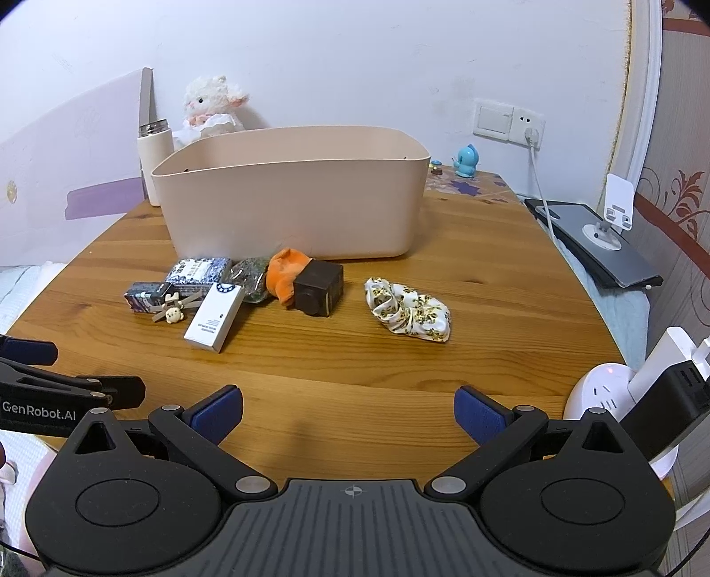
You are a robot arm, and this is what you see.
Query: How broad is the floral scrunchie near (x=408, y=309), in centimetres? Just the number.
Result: 4.1
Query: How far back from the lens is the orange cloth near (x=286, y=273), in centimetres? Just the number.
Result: 29.4
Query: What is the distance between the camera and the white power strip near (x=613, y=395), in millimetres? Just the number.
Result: 189
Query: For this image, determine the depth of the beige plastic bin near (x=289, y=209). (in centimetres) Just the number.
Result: 30.4
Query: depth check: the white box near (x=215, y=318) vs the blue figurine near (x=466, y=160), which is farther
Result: blue figurine
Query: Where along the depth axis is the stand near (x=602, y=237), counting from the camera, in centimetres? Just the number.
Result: 53.9
